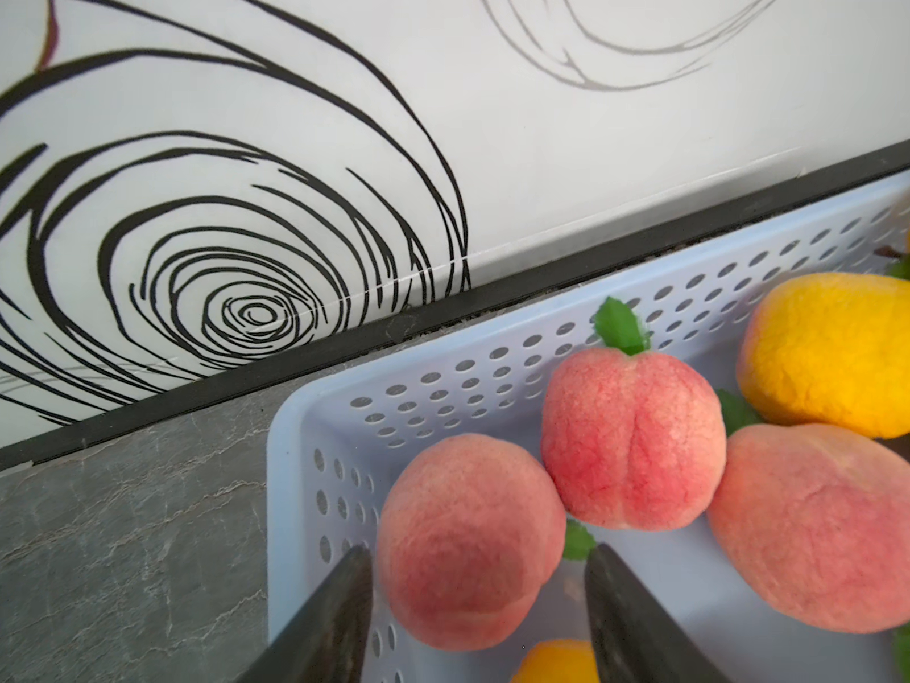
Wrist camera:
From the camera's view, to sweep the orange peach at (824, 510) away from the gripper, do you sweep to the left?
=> no
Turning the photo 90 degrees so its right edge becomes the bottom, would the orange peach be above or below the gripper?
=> below
